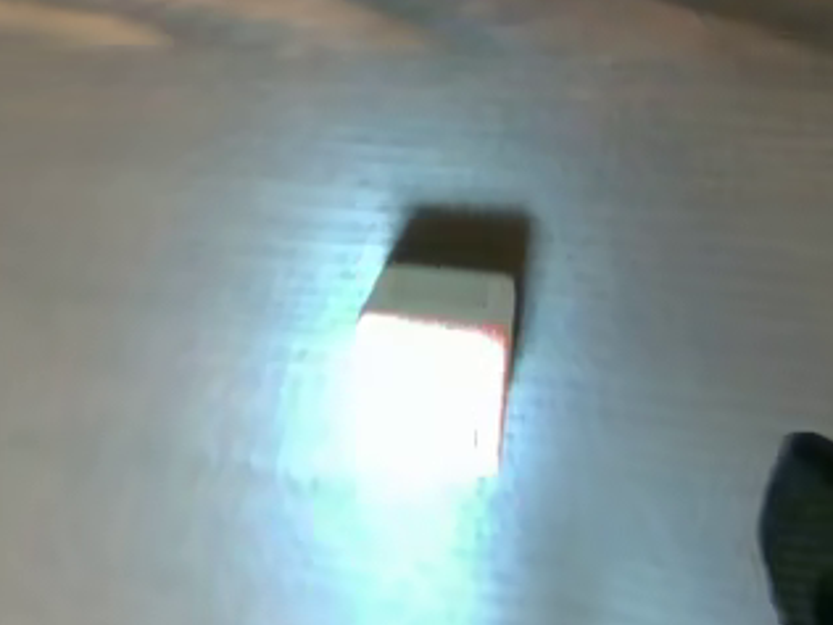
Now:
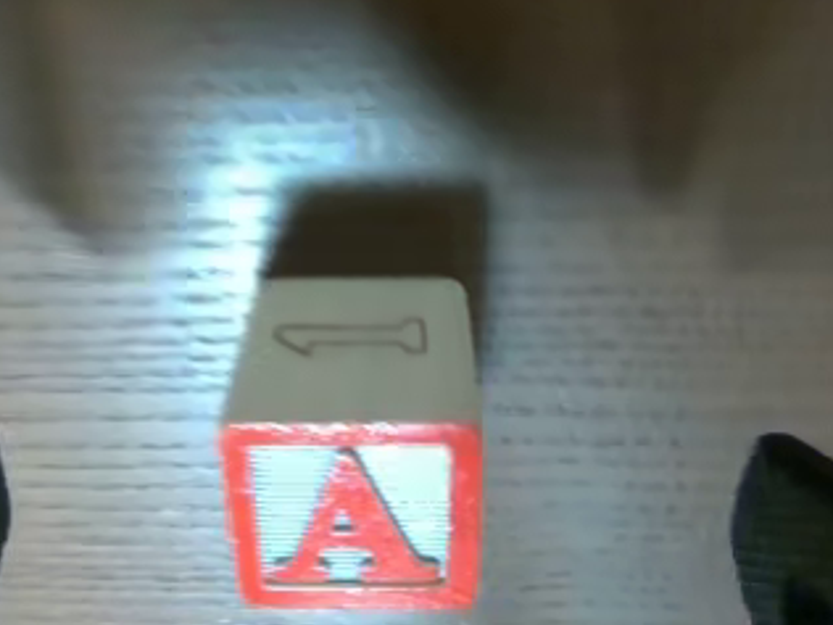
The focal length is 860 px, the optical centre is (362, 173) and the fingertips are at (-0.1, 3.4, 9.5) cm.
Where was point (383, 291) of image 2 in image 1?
[462, 279]
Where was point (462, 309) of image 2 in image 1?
[511, 298]
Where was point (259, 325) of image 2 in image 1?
[380, 294]
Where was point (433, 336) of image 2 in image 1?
[488, 296]
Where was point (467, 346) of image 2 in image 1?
[510, 323]
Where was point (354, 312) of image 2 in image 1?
[442, 292]
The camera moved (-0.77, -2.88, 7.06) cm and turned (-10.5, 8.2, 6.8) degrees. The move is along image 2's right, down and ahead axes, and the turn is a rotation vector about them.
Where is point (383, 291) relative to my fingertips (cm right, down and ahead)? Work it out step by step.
Match in image 1: (462, 279)
Lens distortion: small
Corrected for the turn = (462, 279) rotated by (10.5, -8.2, -6.8) degrees = (341, 116)
Shift in y = 116 - 291 = -175 px
Pixels from centre = 116 - 173 = -57 px
Depth = (focal length × move down - pixels from centre × move ahead) / shift = (860 × (-2.88) - (-57) × 7.06) / (-175) = (-2476.8 - (-402.42)) / (-175) = -2074.38 / (-175) = 11.9 cm
Right of the camera = (x - centre x) × depth / focal length = (383 - 362) × 11.9 / 860 = 0.3 cm
Down from the camera = (y - centre y) × depth / focal length = (291 - 173) × 11.9 / 860 = 1.6 cm
Offset = (right, down, depth) - fingertips = (0.3, 1.6, 11.9) - (-0.1, 3.4, 9.5) = (0.4, -1.8, 2.4) cm
Between the fingers? no
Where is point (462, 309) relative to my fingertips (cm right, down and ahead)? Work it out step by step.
Match in image 1: (511, 298)
Lens distortion: small
Corrected for the turn = (511, 298) rotated by (10.5, -8.2, -6.8) degrees = (390, 128)
Shift in y = 128 - 309 = -181 px
Pixels from centre = 128 - 173 = -45 px
Depth = (focal length × move down - pixels from centre × move ahead) / shift = (860 × (-2.88) - (-45) × 7.06) / (-181) = (-2476.8 - (-317.7)) / (-181) = -2159.1 / (-181) = 11.9 cm
Right of the camera = (x - centre x) × depth / focal length = (462 - 362) × 11.9 / 860 = 1.4 cm
Down from the camera = (y - centre y) × depth / focal length = (309 - 173) × 11.9 / 860 = 1.9 cm
Offset = (right, down, depth) - fingertips = (1.4, 1.9, 11.9) - (-0.1, 3.4, 9.5) = (1.5, -1.5, 2.4) cm
Between the fingers? no
